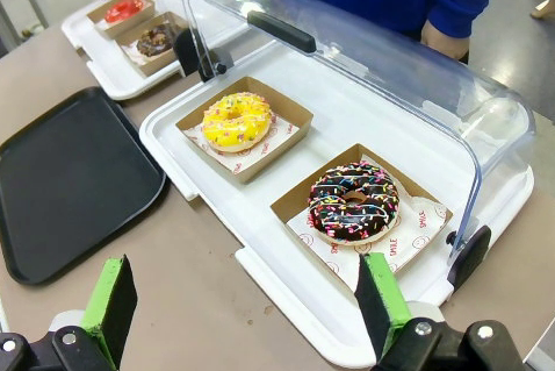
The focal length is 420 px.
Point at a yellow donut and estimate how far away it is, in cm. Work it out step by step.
Position in the image: (237, 122)
Opposite edges: (203, 133), (269, 111)
Size in pixels = √((269 − 203)² + (133 − 111)²) = 70 px
Actual size ≈ 9.0 cm
Depth = focal length × actual size ÷ size in pixels = 420 × 9.0 ÷ 70 = 54.0 cm
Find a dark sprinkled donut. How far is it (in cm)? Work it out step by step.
Position in the image: (353, 201)
Opposite edges: (309, 202), (398, 202)
Size in pixels = 398 − 309 = 89 px
Actual size ≈ 9.3 cm
Depth = focal length × actual size ÷ size in pixels = 420 × 9.3 ÷ 89 = 43.9 cm
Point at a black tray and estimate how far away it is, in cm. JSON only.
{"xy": [74, 176], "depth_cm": 58.7}
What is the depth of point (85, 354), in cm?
7.8
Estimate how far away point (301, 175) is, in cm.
50.1
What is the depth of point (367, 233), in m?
0.403
